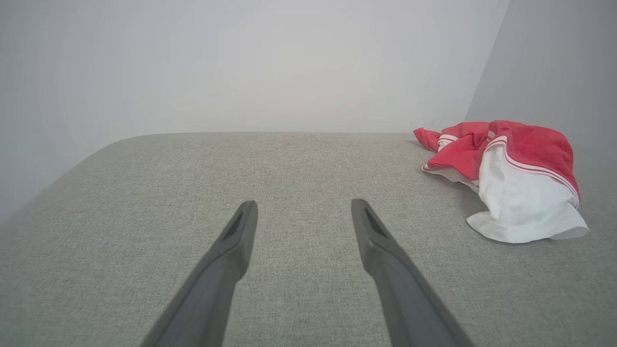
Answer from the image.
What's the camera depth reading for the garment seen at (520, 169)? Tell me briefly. 26.0 centimeters from the camera.
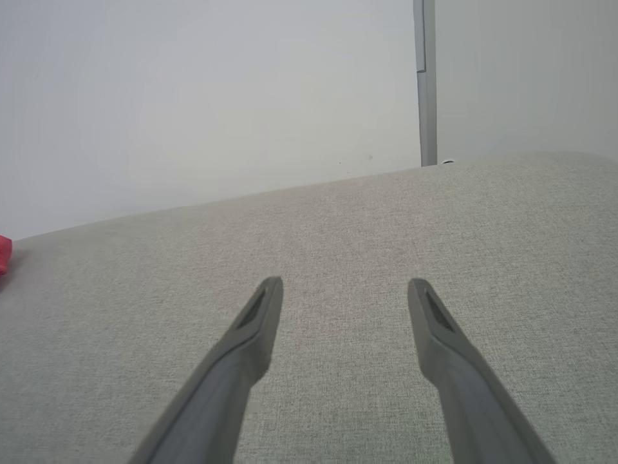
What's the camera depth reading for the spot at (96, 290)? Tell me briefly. 35.7 centimeters from the camera.
